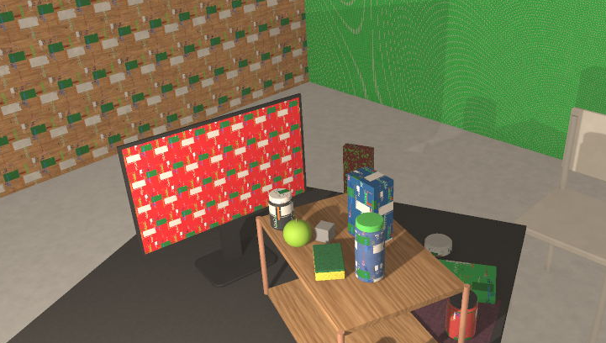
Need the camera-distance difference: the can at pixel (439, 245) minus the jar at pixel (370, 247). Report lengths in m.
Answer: roughly 0.55 m
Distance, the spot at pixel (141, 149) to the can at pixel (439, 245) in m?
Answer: roughly 0.93 m
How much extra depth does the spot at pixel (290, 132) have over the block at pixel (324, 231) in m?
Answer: roughly 0.33 m
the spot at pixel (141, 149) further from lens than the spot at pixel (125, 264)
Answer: no
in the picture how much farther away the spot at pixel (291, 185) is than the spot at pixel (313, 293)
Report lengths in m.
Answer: roughly 0.56 m
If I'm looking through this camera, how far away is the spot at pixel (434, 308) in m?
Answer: roughly 1.64 m
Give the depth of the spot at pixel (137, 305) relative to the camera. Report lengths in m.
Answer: roughly 1.73 m
